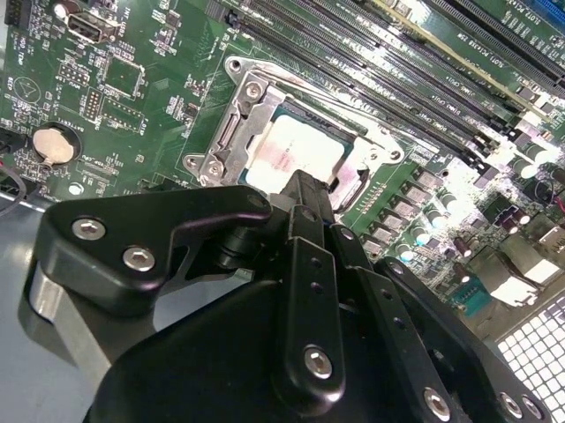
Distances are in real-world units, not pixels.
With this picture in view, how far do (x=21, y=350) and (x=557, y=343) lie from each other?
1.024 feet

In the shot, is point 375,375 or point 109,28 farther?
point 109,28

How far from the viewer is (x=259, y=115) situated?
0.170 meters

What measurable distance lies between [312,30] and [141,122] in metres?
0.096

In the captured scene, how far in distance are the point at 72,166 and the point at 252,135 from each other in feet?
0.340

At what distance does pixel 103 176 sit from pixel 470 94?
0.199 metres

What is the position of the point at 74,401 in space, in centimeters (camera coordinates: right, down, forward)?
(-15.2, 14.2, 25.5)

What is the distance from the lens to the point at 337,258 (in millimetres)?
111

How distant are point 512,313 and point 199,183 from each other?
0.207 metres

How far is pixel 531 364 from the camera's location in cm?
19.4

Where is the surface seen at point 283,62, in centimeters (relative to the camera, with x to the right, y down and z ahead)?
(0.1, -6.9, 16.3)

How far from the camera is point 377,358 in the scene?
0.077 m

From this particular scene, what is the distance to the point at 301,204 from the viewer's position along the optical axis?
0.132m

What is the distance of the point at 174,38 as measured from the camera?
0.519ft

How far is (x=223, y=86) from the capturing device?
170mm

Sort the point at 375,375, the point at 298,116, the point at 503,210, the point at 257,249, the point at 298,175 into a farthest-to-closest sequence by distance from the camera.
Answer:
the point at 503,210, the point at 298,116, the point at 298,175, the point at 257,249, the point at 375,375

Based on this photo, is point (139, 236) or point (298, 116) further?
point (298, 116)

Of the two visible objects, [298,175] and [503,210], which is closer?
[298,175]

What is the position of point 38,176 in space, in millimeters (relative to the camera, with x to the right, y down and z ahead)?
(-137, -19, 195)

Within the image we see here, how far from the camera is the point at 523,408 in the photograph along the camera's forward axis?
0.257ft

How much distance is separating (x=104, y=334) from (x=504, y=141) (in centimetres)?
18.5

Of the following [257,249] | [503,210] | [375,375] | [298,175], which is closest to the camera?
[375,375]

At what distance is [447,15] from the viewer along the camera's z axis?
0.150m
